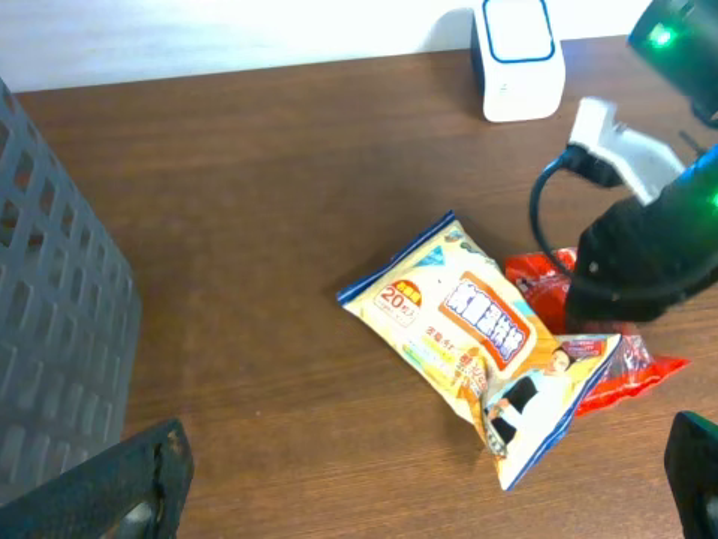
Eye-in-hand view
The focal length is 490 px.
axial distance tip to the packet seen at [442, 306] (inches):
11
